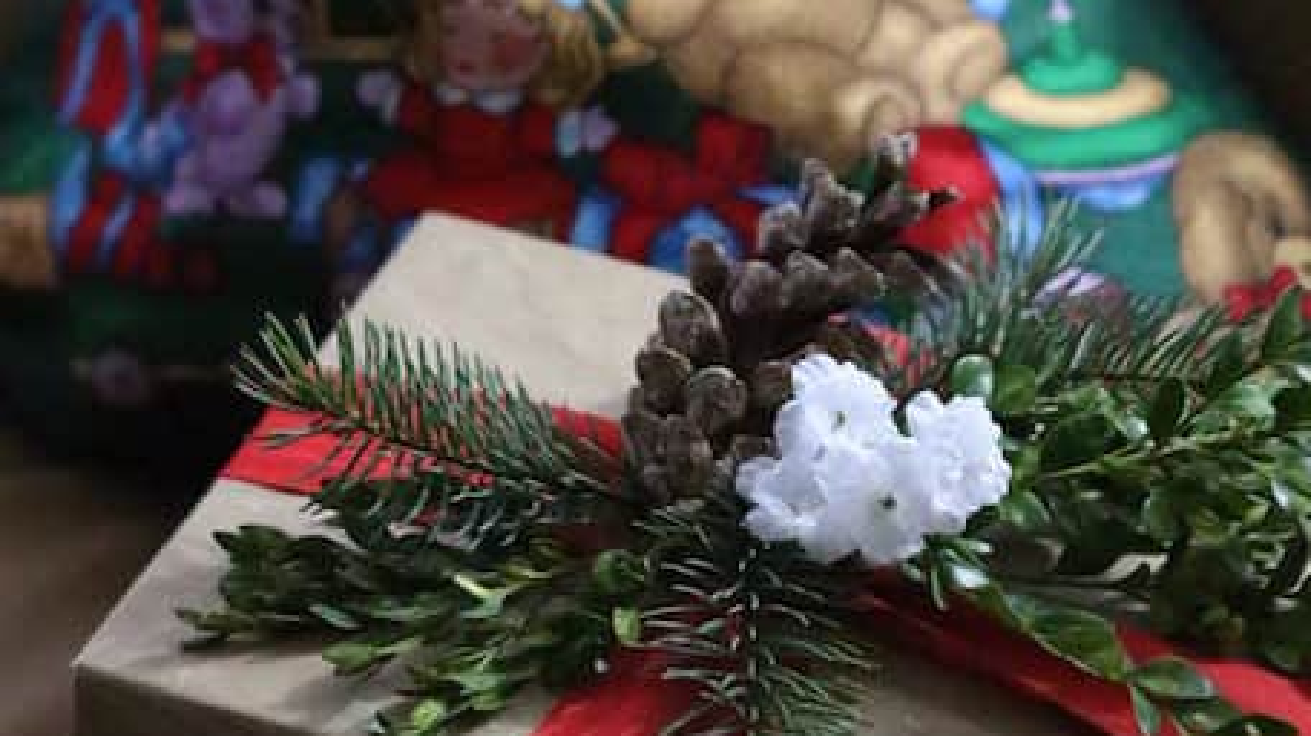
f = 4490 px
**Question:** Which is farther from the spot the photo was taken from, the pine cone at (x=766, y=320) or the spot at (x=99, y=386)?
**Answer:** The spot at (x=99, y=386), by depth.

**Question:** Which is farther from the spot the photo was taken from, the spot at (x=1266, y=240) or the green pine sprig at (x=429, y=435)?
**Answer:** The spot at (x=1266, y=240), by depth.

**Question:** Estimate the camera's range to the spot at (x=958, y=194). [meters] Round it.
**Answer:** Looks like 0.77 meters.

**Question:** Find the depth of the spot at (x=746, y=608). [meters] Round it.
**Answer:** About 0.67 meters.

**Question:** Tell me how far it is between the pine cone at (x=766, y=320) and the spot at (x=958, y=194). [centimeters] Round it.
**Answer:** Roughly 9 centimeters.

